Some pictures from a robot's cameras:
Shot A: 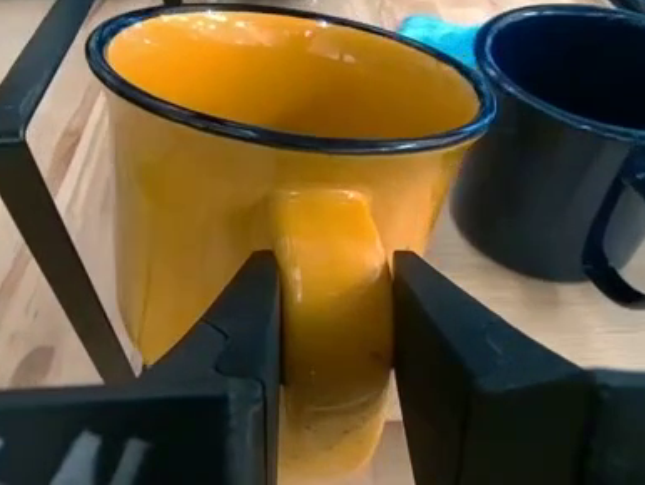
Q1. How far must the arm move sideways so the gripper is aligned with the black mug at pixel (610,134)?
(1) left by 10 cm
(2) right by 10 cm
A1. (2) right by 10 cm

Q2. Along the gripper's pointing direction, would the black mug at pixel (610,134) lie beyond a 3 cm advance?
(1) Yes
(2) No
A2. (1) Yes

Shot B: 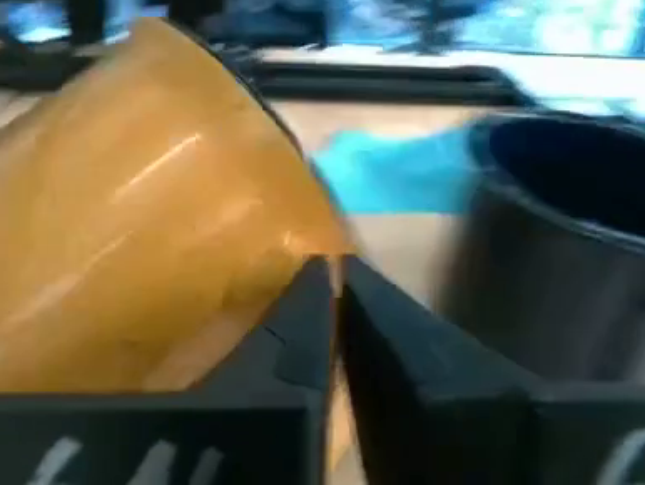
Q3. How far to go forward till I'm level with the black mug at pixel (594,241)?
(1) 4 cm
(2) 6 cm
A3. (1) 4 cm

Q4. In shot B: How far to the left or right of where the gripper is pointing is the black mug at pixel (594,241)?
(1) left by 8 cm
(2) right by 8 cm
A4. (2) right by 8 cm

